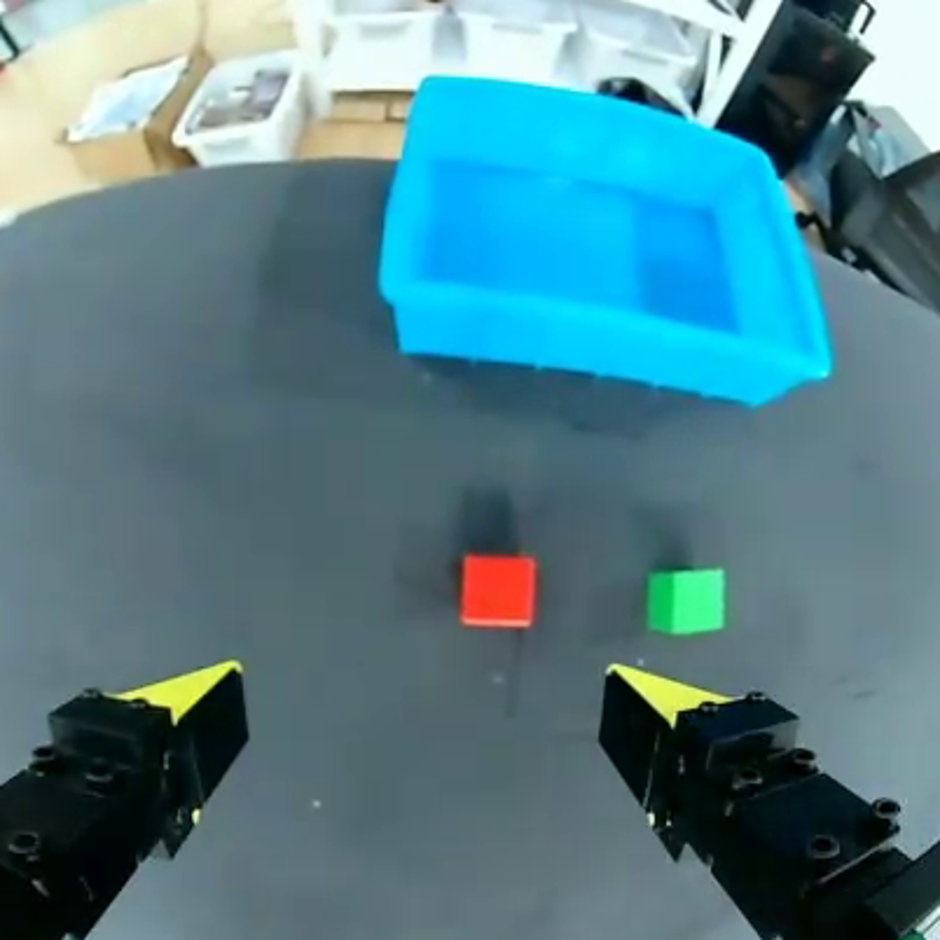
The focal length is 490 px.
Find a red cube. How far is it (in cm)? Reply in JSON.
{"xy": [501, 590], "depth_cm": 21.0}
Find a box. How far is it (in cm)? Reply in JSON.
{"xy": [595, 274], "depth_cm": 26.4}
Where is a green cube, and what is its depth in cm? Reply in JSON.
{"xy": [686, 599], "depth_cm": 20.8}
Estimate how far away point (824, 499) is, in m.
0.244
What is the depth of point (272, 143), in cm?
100.5
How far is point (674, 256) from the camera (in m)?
0.267
